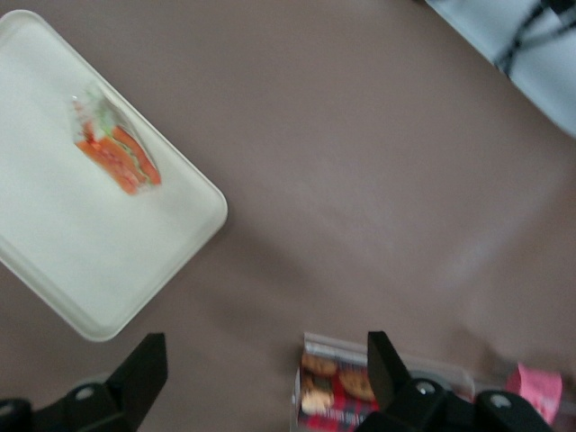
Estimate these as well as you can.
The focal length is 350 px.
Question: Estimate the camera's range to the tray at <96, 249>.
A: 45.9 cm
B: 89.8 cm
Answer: A

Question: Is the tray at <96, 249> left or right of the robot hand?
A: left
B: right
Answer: A

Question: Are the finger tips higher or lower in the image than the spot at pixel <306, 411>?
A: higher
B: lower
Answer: A

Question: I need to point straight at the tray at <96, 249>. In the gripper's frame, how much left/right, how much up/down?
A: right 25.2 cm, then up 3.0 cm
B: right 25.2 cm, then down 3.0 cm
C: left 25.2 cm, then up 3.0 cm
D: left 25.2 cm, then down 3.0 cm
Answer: D

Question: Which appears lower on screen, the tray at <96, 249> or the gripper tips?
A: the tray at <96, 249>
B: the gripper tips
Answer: B

